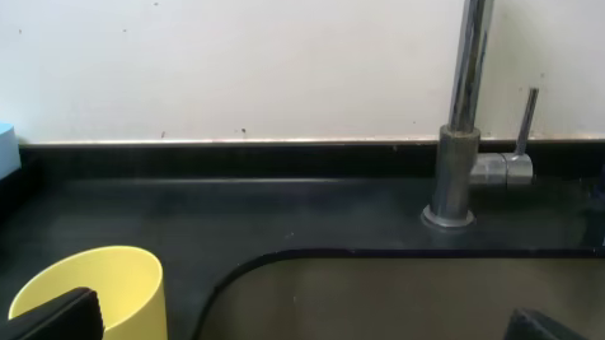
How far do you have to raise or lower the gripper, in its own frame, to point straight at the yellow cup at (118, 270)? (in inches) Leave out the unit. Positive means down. +3.8
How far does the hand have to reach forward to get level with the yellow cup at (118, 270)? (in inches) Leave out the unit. 4.9
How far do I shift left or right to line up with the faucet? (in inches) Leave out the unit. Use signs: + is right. +5.6
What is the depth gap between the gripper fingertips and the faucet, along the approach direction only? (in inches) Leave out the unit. 10.5
